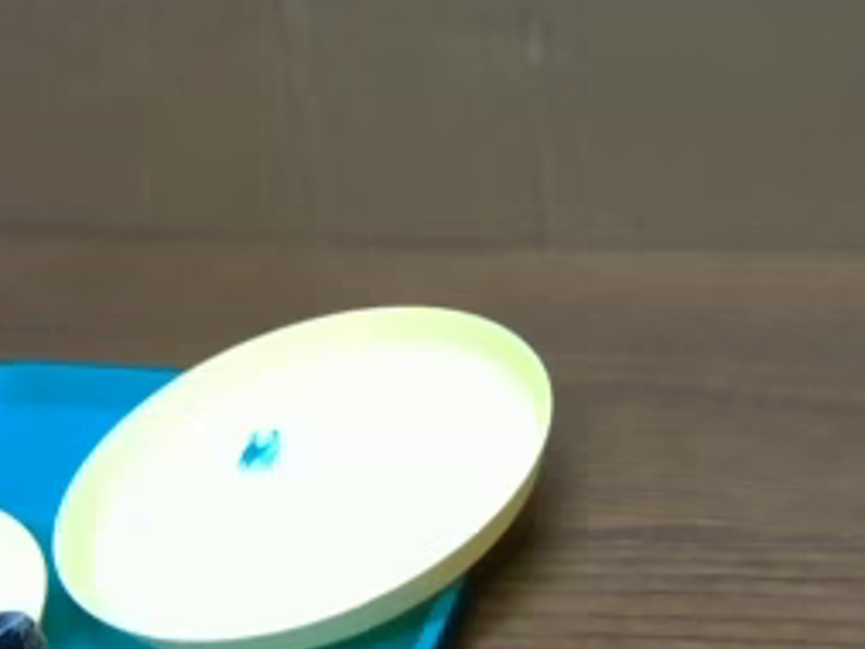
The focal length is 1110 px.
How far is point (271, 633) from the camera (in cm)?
33.3
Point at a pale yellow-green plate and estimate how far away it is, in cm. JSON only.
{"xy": [309, 479], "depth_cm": 43.1}
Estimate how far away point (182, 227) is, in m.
0.725
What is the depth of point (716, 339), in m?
0.546
